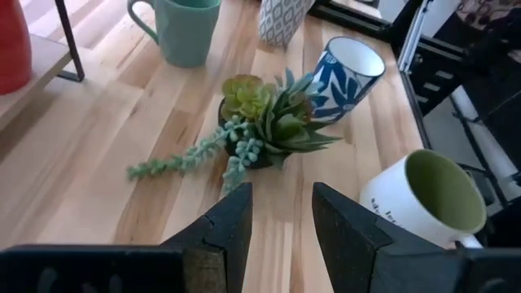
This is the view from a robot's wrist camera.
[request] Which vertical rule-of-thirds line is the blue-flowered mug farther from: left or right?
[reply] Left
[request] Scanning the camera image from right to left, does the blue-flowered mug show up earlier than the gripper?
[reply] Yes
